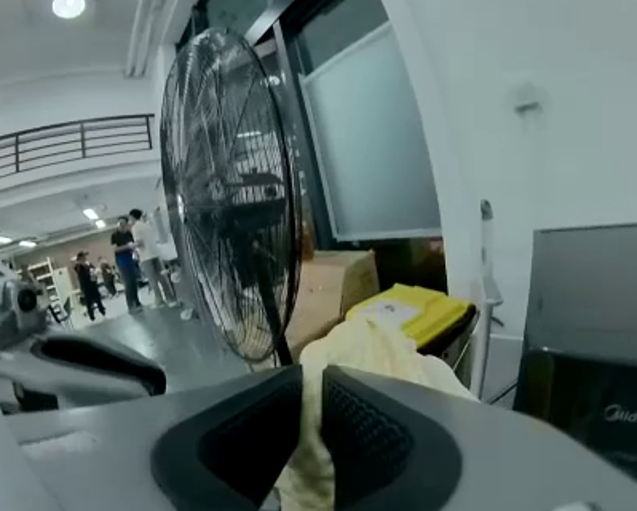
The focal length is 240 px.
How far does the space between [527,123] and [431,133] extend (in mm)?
331

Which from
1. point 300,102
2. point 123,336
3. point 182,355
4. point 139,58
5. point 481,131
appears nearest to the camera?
point 481,131

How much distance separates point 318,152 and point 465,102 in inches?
43.66

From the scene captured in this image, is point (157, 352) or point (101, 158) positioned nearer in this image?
point (157, 352)

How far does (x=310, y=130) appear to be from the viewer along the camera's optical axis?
1596 millimetres

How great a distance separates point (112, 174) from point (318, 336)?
4.680m

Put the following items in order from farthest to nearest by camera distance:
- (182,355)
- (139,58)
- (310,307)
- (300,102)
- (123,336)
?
(139,58), (123,336), (182,355), (300,102), (310,307)

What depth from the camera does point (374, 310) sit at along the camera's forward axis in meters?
0.910

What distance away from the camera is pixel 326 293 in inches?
46.53

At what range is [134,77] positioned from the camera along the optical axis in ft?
11.082

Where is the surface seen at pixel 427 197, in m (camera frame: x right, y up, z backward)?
(0.577, 0.309, -1.199)

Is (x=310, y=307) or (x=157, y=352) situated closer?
(x=310, y=307)

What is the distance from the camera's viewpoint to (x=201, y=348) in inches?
78.94

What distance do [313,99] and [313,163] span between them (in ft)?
1.521

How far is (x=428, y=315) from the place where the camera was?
788 millimetres

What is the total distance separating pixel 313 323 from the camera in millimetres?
1059

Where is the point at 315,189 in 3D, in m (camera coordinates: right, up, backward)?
(-0.023, 0.468, -1.665)

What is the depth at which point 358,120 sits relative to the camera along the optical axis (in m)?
1.340

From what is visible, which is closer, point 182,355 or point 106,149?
point 182,355

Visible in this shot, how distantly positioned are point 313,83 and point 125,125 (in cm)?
419.1

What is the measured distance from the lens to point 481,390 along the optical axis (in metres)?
0.416

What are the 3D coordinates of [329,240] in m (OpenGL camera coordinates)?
(0.080, 0.110, -1.733)

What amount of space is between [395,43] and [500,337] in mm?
1455
